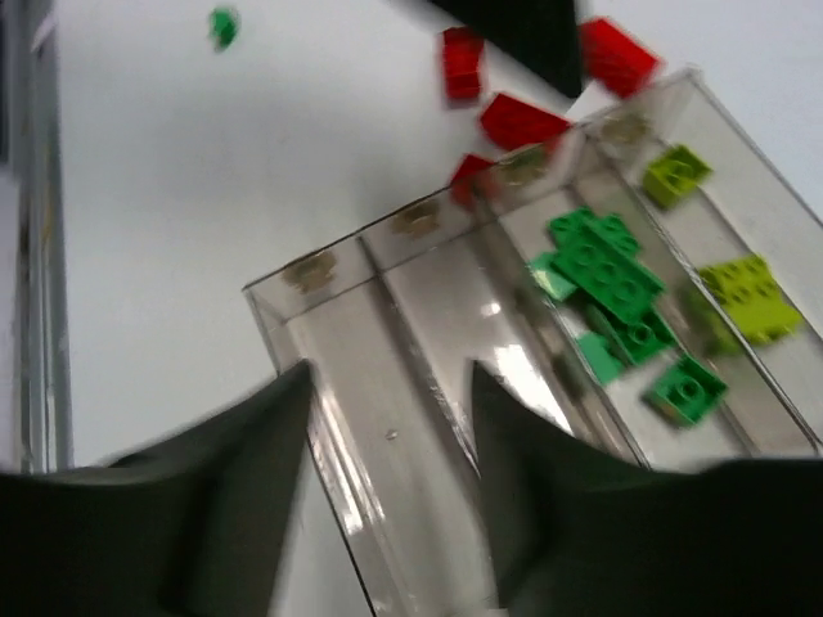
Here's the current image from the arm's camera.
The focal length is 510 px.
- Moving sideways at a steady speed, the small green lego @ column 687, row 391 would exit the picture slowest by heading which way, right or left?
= left
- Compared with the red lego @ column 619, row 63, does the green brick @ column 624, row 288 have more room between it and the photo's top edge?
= yes
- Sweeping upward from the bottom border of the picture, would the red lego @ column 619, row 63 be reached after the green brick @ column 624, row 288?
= yes
